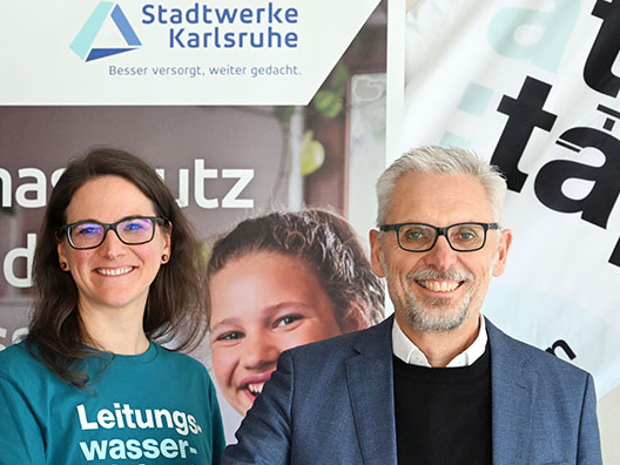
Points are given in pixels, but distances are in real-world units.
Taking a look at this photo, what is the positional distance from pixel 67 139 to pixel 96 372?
1036mm

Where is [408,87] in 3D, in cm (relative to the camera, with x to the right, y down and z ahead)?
(28, -42, 333)

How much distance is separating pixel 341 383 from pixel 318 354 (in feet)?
0.25

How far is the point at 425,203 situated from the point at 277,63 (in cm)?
105

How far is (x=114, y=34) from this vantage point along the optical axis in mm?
2751

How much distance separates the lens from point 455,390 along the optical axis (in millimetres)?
1793

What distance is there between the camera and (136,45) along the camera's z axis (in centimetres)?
275

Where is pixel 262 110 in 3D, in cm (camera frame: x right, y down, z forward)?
(-12, -29, 275)

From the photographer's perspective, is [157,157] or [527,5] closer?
[157,157]

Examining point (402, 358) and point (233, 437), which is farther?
point (233, 437)

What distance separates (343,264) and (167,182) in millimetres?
473

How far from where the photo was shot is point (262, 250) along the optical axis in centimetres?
275

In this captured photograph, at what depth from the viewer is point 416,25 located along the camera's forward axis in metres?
3.38

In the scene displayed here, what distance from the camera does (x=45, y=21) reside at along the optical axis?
8.99 ft

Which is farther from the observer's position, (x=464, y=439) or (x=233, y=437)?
(x=233, y=437)

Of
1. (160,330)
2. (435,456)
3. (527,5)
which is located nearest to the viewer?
(435,456)

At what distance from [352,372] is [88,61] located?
128cm

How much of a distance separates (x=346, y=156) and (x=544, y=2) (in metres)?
0.95

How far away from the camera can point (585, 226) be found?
128 inches

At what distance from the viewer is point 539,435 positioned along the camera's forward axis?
175 centimetres

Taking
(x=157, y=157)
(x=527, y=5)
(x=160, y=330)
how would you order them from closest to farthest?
(x=160, y=330) → (x=157, y=157) → (x=527, y=5)

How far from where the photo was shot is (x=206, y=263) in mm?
2732

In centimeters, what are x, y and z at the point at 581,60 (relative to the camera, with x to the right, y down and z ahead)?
(76, -48, 329)
